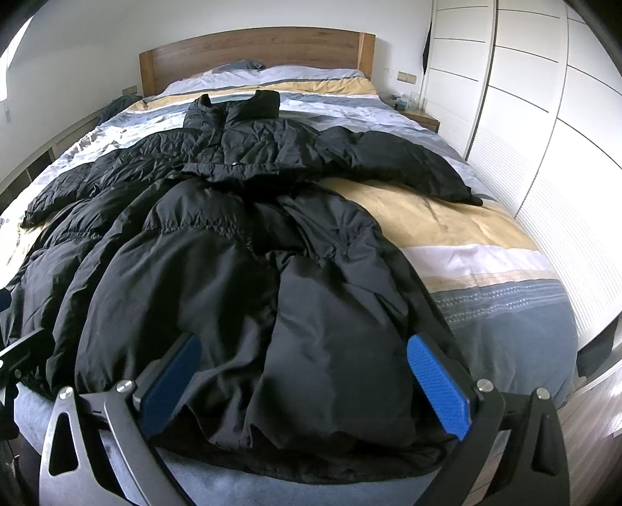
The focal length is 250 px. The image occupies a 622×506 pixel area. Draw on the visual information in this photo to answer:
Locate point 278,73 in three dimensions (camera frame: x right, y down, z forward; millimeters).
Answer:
(-203, -1179, 1279)

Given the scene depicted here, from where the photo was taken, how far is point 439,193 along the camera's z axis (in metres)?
0.385

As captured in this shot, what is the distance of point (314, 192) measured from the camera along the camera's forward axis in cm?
27.8

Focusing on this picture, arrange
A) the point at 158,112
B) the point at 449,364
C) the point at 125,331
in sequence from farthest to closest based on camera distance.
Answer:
the point at 158,112, the point at 125,331, the point at 449,364

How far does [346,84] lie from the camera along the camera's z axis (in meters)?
1.260

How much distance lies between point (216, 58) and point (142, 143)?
150.5cm

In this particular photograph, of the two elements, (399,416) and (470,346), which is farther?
(470,346)

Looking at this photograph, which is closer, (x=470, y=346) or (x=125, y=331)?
(x=125, y=331)

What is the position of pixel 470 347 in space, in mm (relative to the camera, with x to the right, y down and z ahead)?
(174, 100, 211)

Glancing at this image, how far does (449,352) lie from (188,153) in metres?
0.555

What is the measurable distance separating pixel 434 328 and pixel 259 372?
0.367 feet

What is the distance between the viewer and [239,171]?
260 millimetres

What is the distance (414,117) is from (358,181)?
153.8 cm

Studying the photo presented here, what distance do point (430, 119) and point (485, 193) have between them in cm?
139.7

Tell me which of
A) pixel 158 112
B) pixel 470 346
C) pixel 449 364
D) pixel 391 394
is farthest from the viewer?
pixel 158 112

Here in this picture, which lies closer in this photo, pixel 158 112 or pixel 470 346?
pixel 470 346

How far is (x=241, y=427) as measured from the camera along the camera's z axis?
9.9cm

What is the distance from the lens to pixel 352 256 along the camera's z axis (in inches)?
8.27

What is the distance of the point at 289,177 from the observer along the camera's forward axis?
0.871 ft

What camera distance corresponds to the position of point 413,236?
0.324 m

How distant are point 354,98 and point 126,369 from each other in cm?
144.7

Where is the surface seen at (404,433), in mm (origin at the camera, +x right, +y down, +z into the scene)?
(46, 87, 89)

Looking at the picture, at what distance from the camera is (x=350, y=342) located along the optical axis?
0.117 m
